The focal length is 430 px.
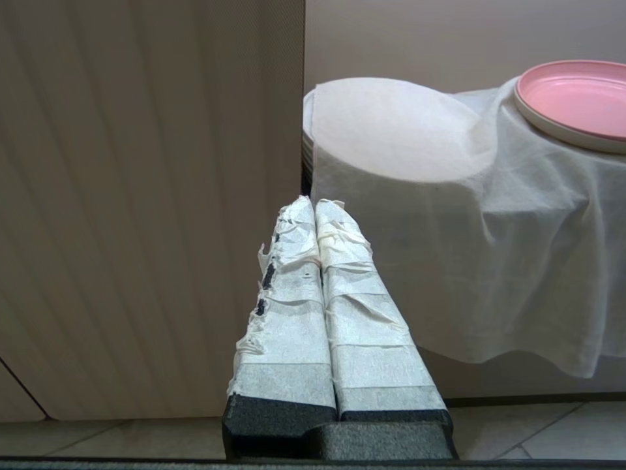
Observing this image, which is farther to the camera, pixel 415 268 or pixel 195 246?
pixel 415 268

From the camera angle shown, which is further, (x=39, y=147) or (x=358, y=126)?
(x=358, y=126)

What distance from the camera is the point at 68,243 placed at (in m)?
0.419

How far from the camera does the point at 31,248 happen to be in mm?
419

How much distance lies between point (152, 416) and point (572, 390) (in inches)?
28.15

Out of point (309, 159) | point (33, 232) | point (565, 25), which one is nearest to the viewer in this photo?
point (33, 232)

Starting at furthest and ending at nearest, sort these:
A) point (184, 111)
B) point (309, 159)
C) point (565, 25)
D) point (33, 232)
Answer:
point (565, 25), point (309, 159), point (33, 232), point (184, 111)

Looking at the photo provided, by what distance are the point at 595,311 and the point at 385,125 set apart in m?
0.334

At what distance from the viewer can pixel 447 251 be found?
0.480m

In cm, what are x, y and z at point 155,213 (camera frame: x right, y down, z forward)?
(-15.4, -2.1, 40.4)

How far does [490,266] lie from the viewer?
0.494 meters

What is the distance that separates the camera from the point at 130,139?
1.149 feet

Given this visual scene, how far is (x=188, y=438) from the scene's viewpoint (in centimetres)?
70.1

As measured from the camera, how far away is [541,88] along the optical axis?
0.602 m

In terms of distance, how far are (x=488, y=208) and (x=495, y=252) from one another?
5.2 cm

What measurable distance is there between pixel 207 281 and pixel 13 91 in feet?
0.842

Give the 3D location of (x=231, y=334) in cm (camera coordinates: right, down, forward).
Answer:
(-10.6, 12.8, 54.2)

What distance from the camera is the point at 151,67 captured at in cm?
31.3

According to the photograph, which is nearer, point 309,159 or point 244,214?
point 244,214

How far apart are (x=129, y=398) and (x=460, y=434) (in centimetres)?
55.2

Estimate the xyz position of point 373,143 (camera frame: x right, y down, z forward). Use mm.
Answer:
(68, -104, 496)

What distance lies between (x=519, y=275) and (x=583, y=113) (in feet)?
0.746

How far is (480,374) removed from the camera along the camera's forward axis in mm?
691
